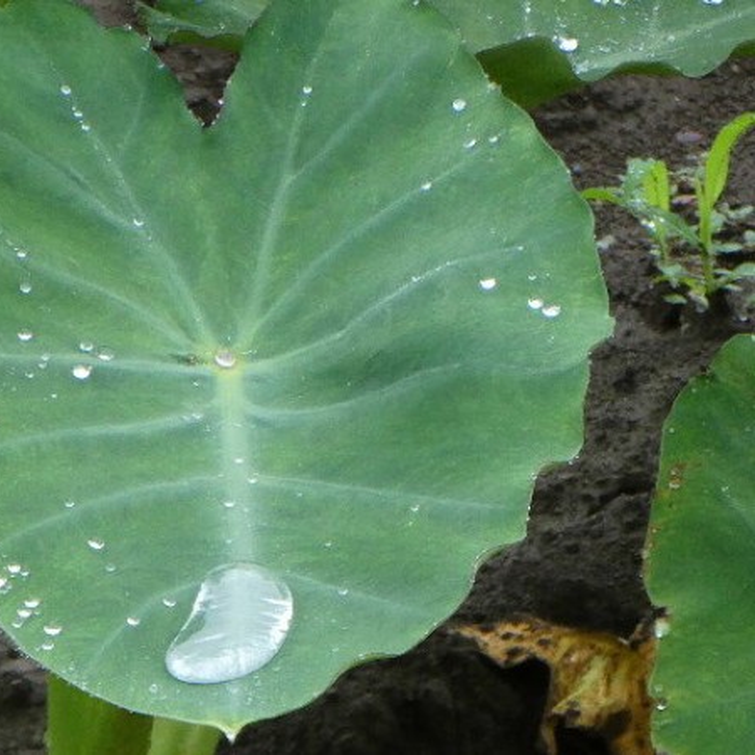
[INFO] depth at the narrow leaf at (723, 155): 0.906 m
[INFO] the surface at (564, 76) camera range: 0.840 m
[INFO] distance camera to the surface at (297, 289): 0.738 m
